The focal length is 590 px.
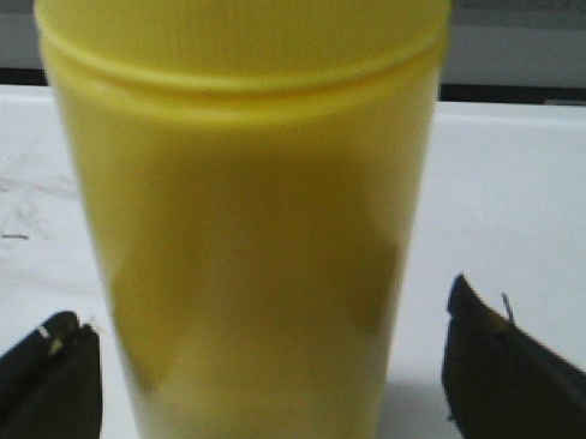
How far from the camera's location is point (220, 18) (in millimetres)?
70

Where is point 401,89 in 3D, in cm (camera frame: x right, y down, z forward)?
(1.6, -1.9, 8.9)

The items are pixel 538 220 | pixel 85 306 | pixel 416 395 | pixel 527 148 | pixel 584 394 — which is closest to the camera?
pixel 584 394

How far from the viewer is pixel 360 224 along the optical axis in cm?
9.7

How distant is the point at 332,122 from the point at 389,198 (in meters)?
0.023

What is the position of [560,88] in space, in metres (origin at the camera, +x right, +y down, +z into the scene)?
(0.155, -0.077, 0.354)

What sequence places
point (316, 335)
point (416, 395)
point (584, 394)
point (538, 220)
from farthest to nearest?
point (538, 220) → point (416, 395) → point (316, 335) → point (584, 394)

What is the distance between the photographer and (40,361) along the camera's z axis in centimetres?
9.0

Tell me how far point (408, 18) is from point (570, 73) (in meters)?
0.304

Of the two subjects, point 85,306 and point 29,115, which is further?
point 29,115

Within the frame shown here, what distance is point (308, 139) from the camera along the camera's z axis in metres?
0.081

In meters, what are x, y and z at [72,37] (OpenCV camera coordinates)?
(-0.030, -0.025, 0.078)

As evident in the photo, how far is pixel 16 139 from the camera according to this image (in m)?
0.314

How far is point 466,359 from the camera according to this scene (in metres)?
0.107

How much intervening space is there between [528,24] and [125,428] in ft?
0.929

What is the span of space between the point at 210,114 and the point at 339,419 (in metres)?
0.079

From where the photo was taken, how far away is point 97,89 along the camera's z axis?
3.13 inches

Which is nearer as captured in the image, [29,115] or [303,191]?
[303,191]

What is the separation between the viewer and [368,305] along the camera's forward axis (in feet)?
0.366

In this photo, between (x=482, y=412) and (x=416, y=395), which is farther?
(x=416, y=395)

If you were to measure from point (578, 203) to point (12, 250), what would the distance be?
0.256 m

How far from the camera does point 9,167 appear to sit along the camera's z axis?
0.295 metres
